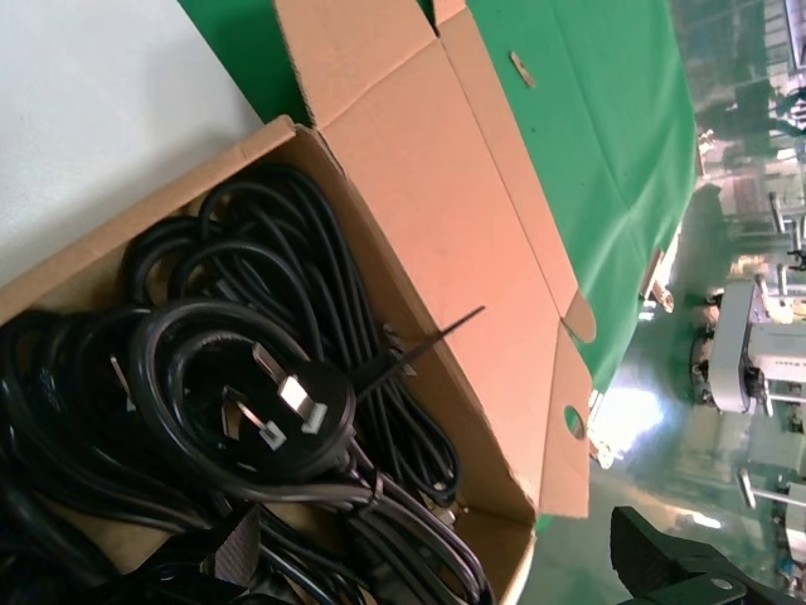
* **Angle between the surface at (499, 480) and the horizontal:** 75 degrees
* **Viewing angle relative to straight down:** 43 degrees
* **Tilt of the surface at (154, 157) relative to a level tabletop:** 0 degrees
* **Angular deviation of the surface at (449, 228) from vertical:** 67 degrees
